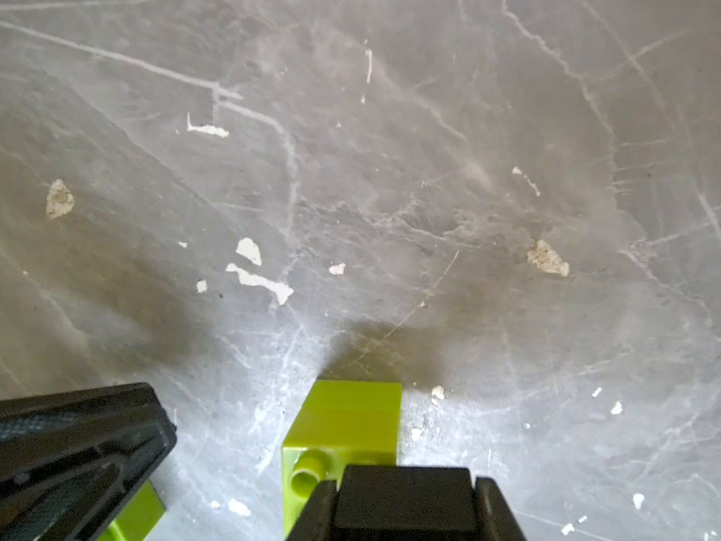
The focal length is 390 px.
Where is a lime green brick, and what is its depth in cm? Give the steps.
Pixel: (356, 438)
Opposite edges: (281, 455), (396, 459)
Size in pixels = sqrt((396 - 281)^2 + (459 - 455)^2) = 115 px
True size: about 3.0 cm
Distance = focal length * true size / size in pixels = 390 * 3.0 / 115 = 10.2 cm
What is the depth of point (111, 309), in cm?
14.3
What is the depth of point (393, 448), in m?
0.10
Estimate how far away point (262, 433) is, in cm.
15.1
